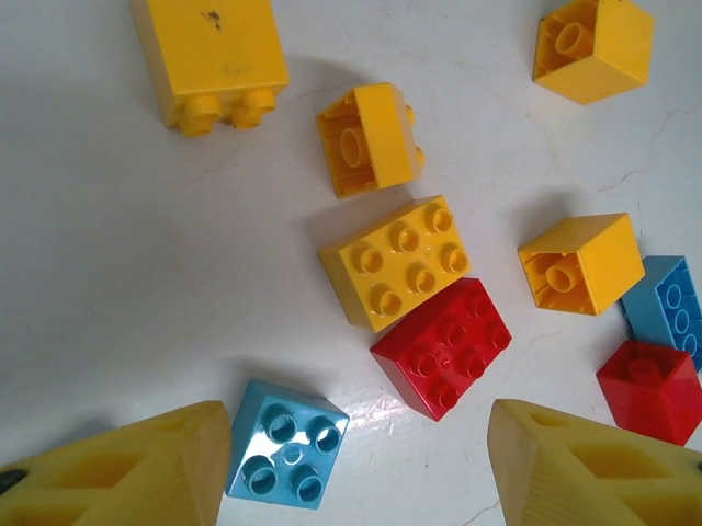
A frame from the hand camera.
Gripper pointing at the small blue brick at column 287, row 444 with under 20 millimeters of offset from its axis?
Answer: no
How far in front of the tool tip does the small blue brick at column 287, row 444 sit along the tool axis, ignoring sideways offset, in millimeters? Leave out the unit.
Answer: 27
